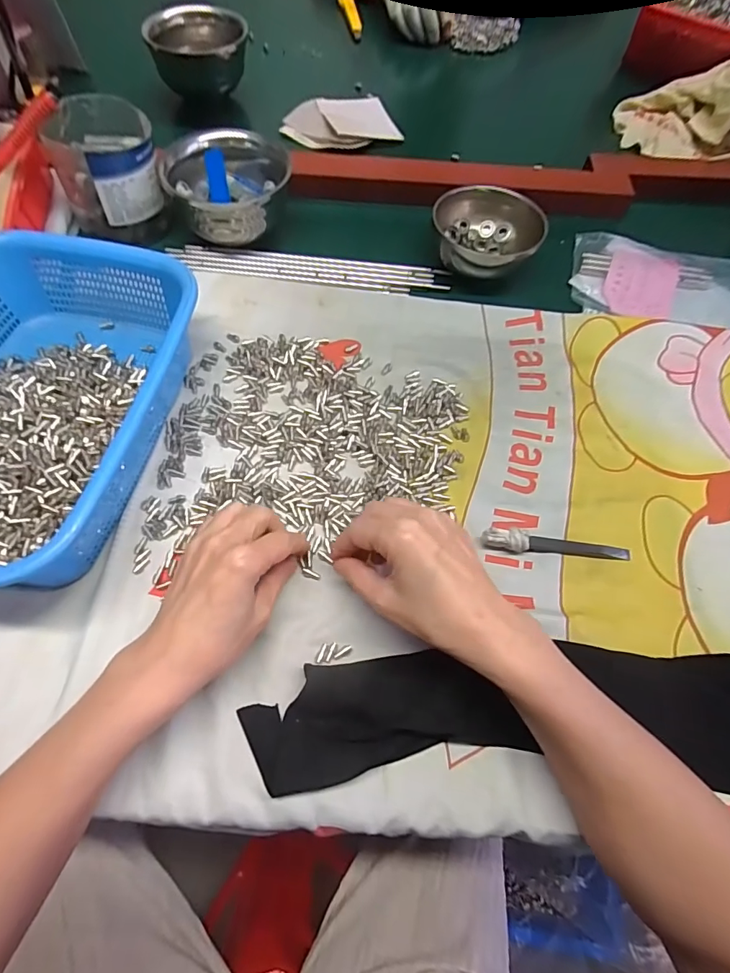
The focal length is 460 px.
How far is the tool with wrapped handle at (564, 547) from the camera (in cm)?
33.0
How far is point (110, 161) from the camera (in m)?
0.419
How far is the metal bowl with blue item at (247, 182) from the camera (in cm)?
46.4
